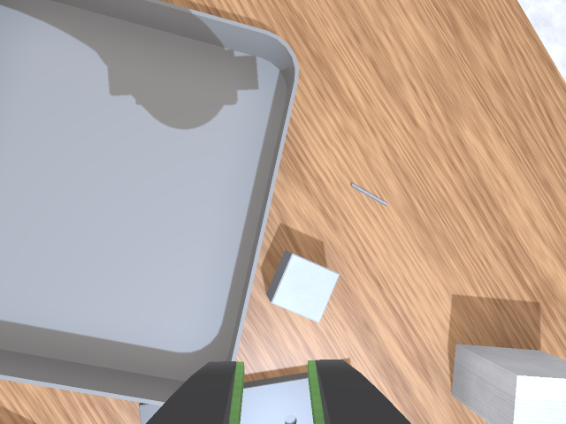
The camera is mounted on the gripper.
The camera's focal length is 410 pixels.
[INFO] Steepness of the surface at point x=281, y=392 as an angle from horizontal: 0°
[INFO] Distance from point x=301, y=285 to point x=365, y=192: 10.0cm
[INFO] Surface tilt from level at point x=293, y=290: 0°
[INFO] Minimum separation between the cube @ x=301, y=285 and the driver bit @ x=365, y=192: 6.9cm
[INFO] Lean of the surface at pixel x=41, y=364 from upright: 0°
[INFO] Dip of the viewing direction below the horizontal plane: 82°
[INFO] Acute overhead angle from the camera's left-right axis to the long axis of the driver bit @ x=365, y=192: 29°
